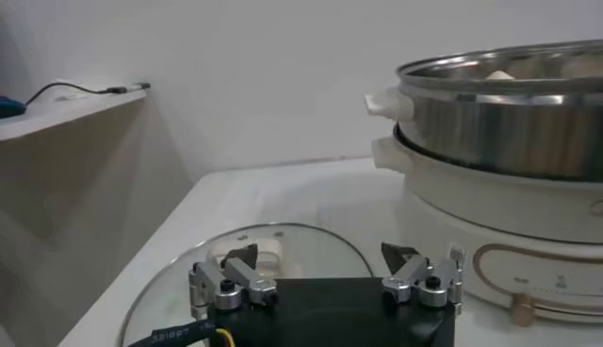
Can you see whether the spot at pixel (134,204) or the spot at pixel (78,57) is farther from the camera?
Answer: The spot at pixel (134,204)
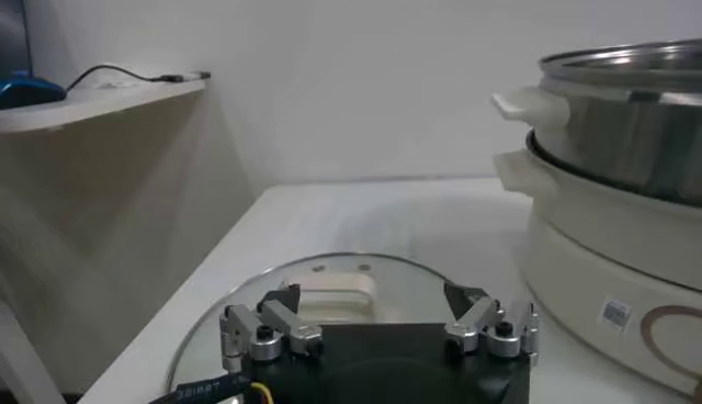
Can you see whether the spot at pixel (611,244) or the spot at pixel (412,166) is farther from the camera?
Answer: The spot at pixel (412,166)
